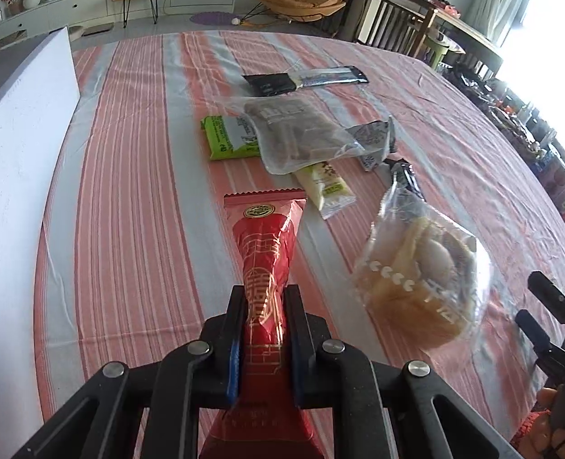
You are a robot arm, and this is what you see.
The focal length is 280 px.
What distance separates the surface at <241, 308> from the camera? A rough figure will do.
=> 10 cm
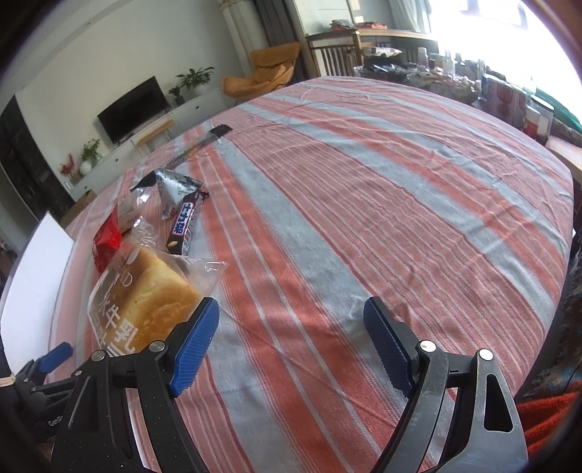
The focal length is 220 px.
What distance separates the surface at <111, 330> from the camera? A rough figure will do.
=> 9 cm
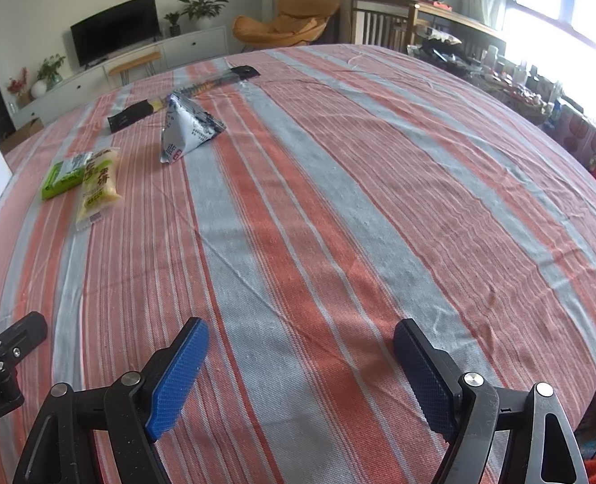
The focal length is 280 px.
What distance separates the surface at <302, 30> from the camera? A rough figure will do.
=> 143 cm
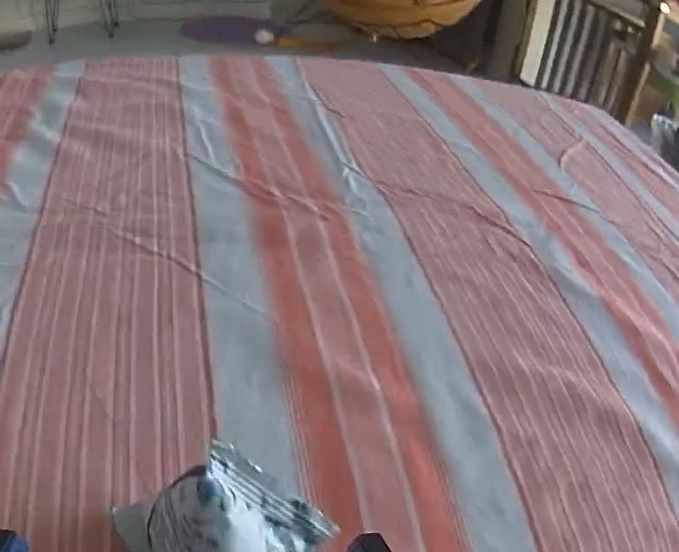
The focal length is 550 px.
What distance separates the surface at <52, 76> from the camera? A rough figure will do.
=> 42 cm
